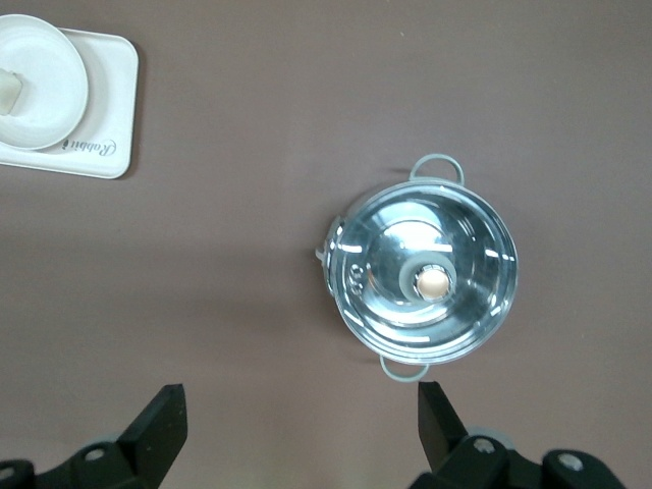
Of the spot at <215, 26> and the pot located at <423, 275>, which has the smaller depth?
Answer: The pot located at <423, 275>.
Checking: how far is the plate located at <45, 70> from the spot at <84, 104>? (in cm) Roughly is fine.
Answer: Around 8 cm.
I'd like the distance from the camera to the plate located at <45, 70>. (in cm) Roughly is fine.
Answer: Around 62 cm.
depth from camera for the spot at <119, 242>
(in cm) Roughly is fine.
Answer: Around 65 cm.
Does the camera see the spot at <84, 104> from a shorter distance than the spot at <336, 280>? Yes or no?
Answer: No.
